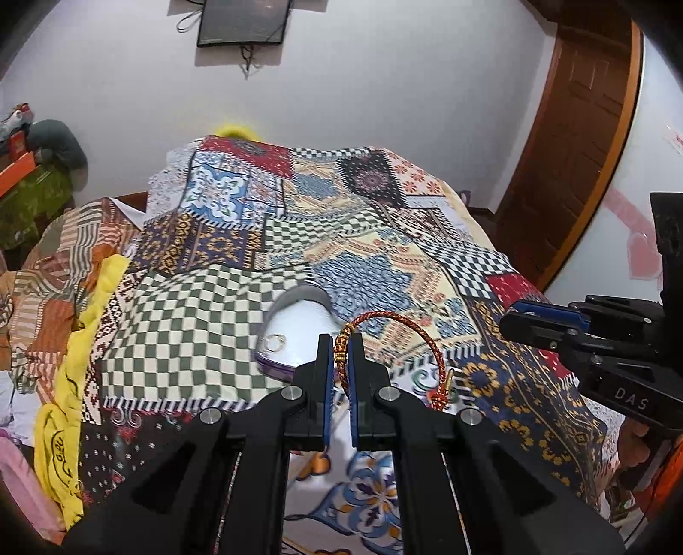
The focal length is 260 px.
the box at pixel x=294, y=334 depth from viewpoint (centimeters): 24.9
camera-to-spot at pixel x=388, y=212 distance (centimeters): 49.5
